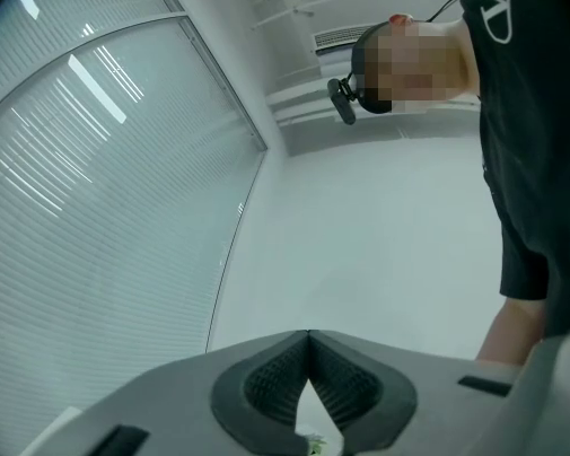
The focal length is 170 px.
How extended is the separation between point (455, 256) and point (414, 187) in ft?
1.61

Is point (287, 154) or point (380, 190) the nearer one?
point (380, 190)

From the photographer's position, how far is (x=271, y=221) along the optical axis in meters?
1.24

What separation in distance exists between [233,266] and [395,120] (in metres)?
1.83

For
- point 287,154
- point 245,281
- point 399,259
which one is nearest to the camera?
point 399,259

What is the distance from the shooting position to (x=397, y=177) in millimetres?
979

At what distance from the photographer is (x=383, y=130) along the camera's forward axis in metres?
1.26

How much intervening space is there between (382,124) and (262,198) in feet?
4.20

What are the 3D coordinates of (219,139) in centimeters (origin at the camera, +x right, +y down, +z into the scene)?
(-38.0, -51.1, 91.6)

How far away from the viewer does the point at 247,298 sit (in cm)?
96.1

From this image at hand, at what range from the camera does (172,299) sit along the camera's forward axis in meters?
0.60

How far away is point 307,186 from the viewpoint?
4.156 ft

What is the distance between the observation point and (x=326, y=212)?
3.538 feet

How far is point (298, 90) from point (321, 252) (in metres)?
1.23

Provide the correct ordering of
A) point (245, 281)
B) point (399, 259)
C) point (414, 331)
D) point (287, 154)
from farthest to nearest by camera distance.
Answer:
point (287, 154) > point (245, 281) > point (399, 259) > point (414, 331)

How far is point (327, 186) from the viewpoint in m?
1.18

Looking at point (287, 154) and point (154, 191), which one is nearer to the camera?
point (154, 191)

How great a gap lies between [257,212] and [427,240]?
1038mm

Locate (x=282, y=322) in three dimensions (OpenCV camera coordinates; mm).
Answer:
(-20, 514, 847)

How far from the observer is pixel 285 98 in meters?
1.22

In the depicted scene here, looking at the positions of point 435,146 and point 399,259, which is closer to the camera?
point 399,259

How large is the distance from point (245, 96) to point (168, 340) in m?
1.53

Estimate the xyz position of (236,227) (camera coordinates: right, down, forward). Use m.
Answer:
(-0.281, -0.005, 0.979)
